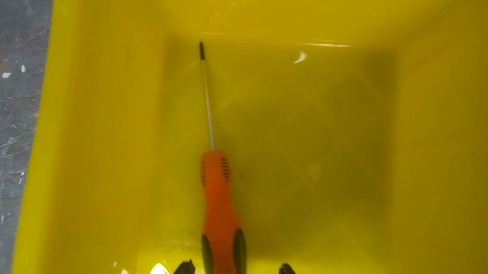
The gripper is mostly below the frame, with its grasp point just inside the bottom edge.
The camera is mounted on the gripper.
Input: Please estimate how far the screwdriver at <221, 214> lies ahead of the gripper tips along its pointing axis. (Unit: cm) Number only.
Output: 2.8
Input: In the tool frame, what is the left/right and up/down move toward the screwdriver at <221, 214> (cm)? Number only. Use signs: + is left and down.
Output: [0.8, -0.7]
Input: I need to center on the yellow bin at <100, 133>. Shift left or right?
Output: left
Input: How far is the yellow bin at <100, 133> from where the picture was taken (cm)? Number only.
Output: 8.6
